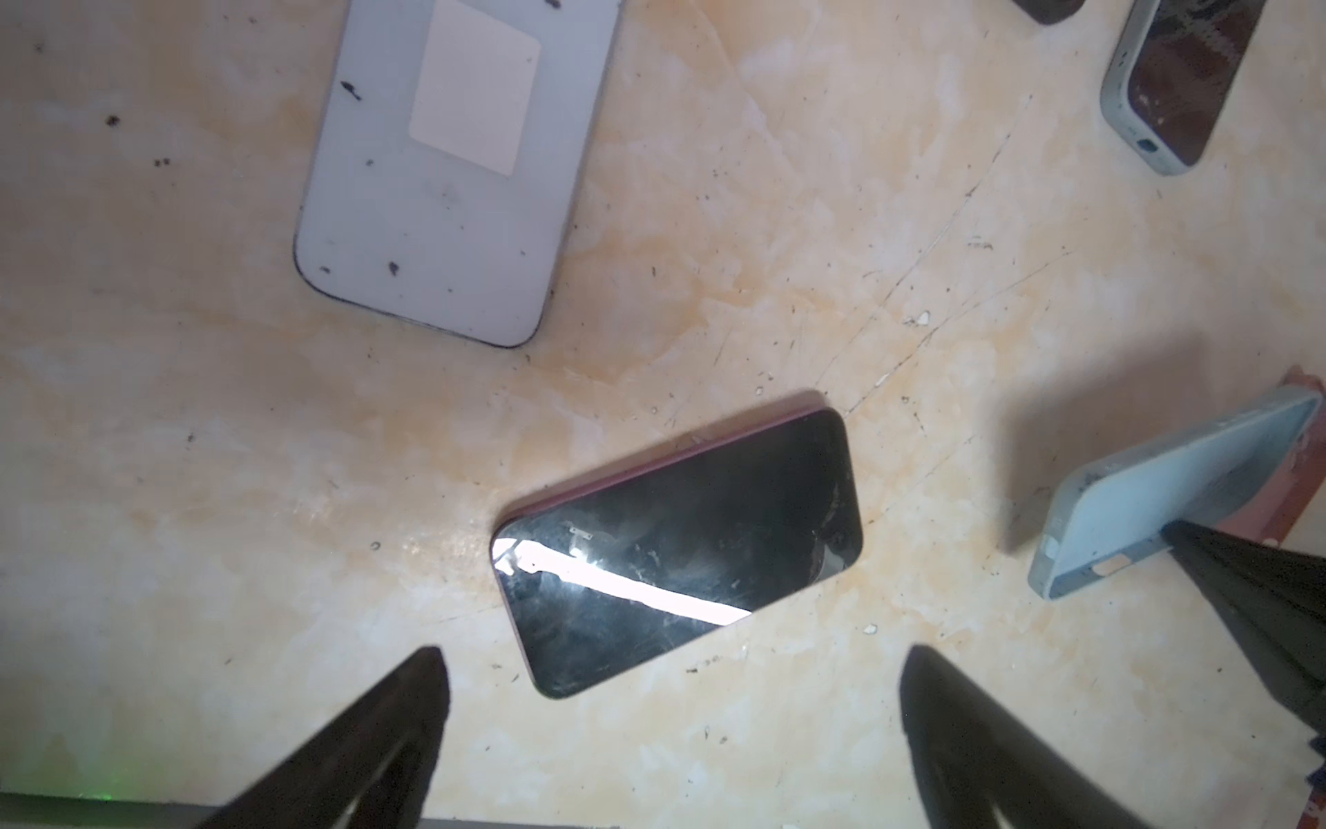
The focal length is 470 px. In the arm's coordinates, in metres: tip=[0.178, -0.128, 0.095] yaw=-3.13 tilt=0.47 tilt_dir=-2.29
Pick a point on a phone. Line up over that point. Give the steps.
Phone: at (682, 553)
Spot straight below the gripper: (595, 532)
Error right in the image ≈ 0.034 m
Error up in the image ≈ -0.012 m
Image right, in the arm's axes = (cos(yaw), sin(yaw)) = (cos(-3.13), sin(-3.13)) = (-1.000, -0.012)
Image up, in the arm's axes = (-sin(yaw), cos(yaw)) = (0.012, -1.000)
Move = error right × image right + error up × image up = 0.034 × (-1.000, -0.012) + (-0.012) × (0.012, -1.000) = (-0.034, 0.012) m
Goal = tip + move = (0.178, -0.128) + (-0.034, 0.012) = (0.144, -0.116) m
Distance to move = √((-0.034)² + 0.012²) = 0.036 m
Already lined up (within 0.02 m)? 0.036 ≥ 0.02, so no
